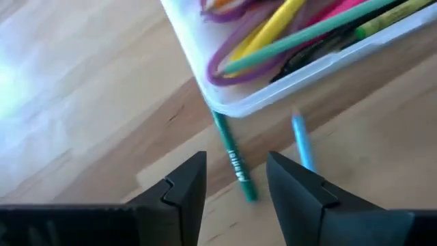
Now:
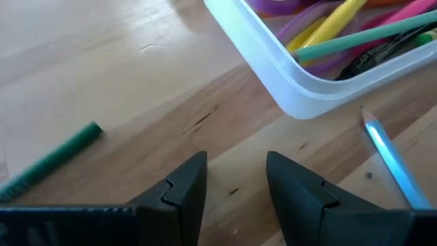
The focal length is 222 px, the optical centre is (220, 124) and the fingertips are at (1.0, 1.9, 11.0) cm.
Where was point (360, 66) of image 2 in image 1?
[295, 65]
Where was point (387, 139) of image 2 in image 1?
[304, 132]
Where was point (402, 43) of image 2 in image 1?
[342, 36]
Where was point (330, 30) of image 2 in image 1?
[266, 36]
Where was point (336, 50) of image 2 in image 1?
[269, 56]
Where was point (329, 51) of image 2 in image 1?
[262, 59]
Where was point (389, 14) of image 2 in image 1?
[332, 5]
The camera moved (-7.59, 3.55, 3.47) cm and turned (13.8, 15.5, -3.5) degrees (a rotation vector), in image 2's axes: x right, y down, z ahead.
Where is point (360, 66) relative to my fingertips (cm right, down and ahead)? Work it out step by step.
Same point in image 1: (295, 65)
Lens distortion: small
Without the rotation = (295, 65) rotated by (-13.8, -15.5, 3.5) degrees = (232, 124)
Parallax in x = 232 − 360 = -128 px
Pixels from centre = 232 − 220 = 12 px
Depth = (focal length × move right − pixels from centre × move ahead) ÷ parallax = (222 × (-7.59) − 12 × 3.47) ÷ (-128) = (-1684.98 − 41.64) ÷ (-128) = -1726.62 ÷ (-128) = 13.5 cm
Right of the camera ≈ 8.7 cm
Down from the camera ≈ -3.6 cm
From the fingertips = (right, down, depth) − fingertips = (8.7, -3.6, 13.5) − (1.0, 1.9, 11.0) = (7.7, -5.5, 2.5) cm
Would closing now pinch that exact spot? no
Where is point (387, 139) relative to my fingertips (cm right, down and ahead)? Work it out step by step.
Same point in image 1: (304, 132)
Lens distortion: small
Without the rotation = (304, 132) rotated by (-13.8, -15.5, 3.5) degrees = (240, 188)
Parallax in x = 240 − 387 = -147 px
Pixels from centre = 240 − 220 = 20 px
Depth = (focal length × move right − pixels from centre × move ahead) ÷ parallax = (222 × (-7.59) − 20 × 3.47) ÷ (-147) = (-1684.98 − 69.4) ÷ (-147) = -1754.38 ÷ (-147) = 11.9 cm
Right of the camera = (x − centre x) × depth ÷ focal length = (387 − 220) × 11.9 ÷ 222 = 9.0 cm
Down from the camera = (y − centre y) × depth ÷ focal length = (139 − 124) × 11.9 ÷ 222 = 0.8 cm
From the fingertips = (right, down, depth) − fingertips = (9.0, 0.8, 11.9) − (1.0, 1.9, 11.0) = (8.0, -1.1, 0.9) cm
Would closing now pinch that exact spot? no
